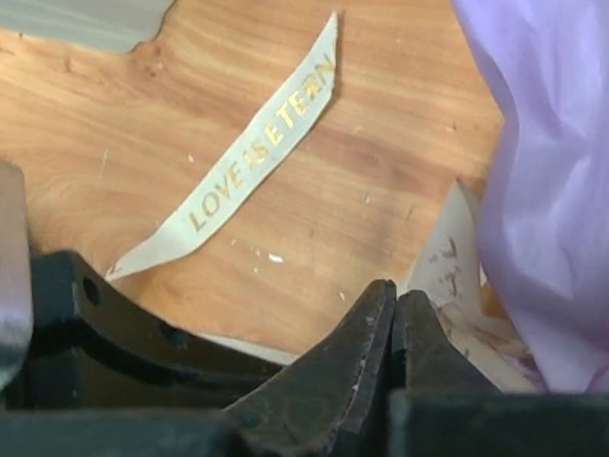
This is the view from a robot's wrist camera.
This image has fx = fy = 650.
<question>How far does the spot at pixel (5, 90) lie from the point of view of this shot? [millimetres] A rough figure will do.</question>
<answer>435 mm</answer>
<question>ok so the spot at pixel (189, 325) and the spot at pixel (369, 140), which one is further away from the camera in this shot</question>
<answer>the spot at pixel (189, 325)</answer>
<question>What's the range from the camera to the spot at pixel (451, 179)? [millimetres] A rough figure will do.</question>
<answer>228 mm</answer>
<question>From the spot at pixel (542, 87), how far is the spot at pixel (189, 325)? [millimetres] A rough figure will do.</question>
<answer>231 mm</answer>
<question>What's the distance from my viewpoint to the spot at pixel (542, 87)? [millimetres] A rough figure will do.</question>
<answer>137 mm</answer>
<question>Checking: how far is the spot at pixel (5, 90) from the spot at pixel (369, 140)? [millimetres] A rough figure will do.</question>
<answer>279 mm</answer>
